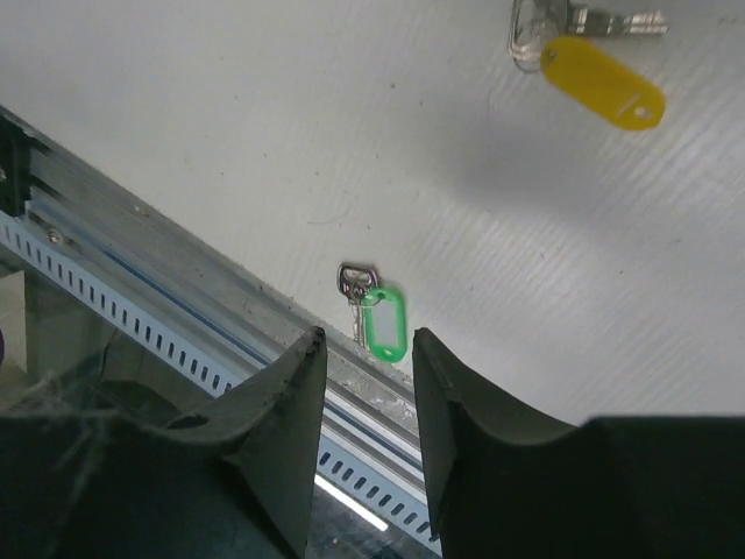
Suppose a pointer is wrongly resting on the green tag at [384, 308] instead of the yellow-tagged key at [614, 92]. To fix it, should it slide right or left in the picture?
Right

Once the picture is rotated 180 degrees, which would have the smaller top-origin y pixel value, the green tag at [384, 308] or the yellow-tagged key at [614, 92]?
The green tag

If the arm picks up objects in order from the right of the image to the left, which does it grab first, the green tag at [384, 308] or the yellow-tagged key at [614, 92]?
The yellow-tagged key

